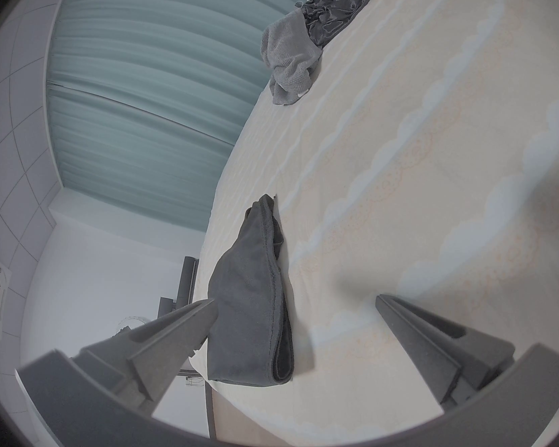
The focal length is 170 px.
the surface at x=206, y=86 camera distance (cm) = 110.6
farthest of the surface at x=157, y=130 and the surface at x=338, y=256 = surface at x=157, y=130
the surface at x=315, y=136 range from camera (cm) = 19.3
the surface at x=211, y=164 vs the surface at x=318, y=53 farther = surface at x=211, y=164
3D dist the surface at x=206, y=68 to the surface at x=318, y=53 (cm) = 130.0
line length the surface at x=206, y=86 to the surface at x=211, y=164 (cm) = 76.6
